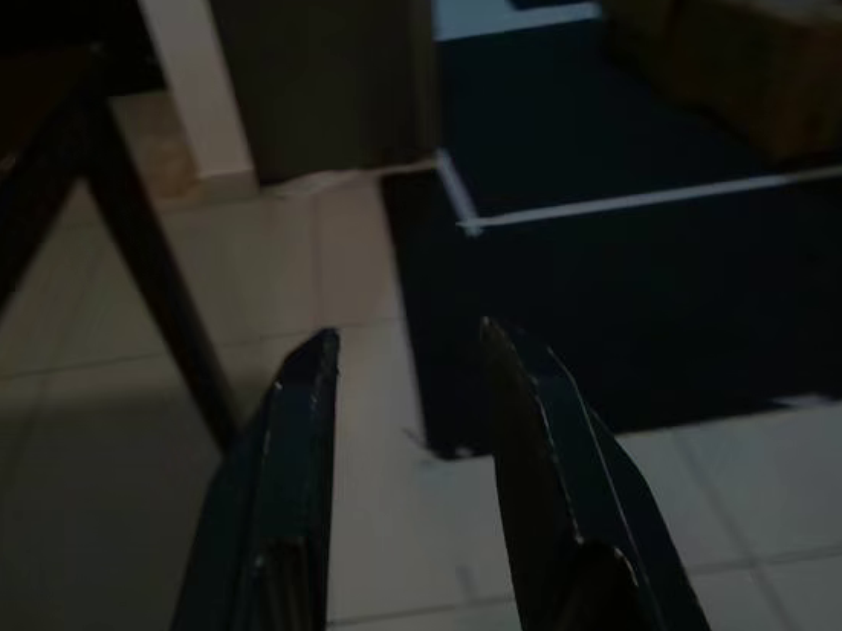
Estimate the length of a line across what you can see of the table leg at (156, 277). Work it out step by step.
Real size ≈ 4.8 cm
Endpoints: (138, 285), (178, 268)
Apparent size = √((178 - 138)² + (285 - 268)²) = 43 px
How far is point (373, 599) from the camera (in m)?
0.827
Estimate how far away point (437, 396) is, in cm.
106.4
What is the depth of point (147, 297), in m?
0.728
